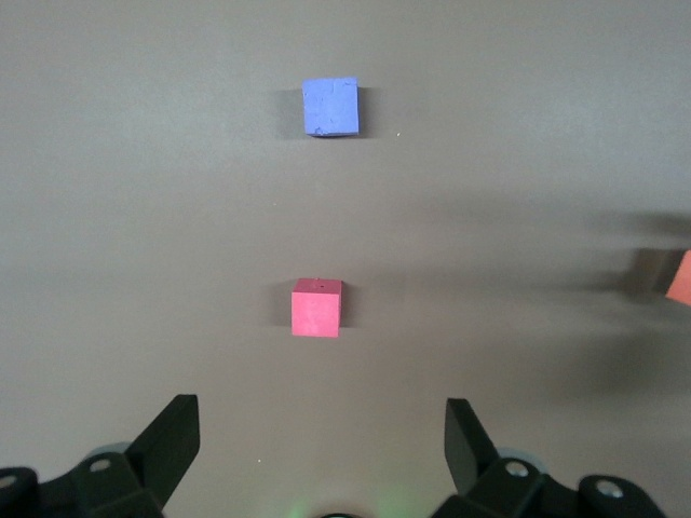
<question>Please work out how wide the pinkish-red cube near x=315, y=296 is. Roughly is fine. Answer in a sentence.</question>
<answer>To fit around the pinkish-red cube near x=315, y=296, the fingers should spread 0.06 m.</answer>
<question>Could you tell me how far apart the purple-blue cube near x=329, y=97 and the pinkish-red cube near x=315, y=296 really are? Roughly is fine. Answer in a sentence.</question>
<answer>Taking depth into account, the purple-blue cube near x=329, y=97 and the pinkish-red cube near x=315, y=296 are 0.24 m apart.</answer>
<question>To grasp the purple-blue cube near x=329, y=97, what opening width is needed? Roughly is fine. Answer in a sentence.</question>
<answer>In reality, the purple-blue cube near x=329, y=97 is 0.06 m wide.</answer>
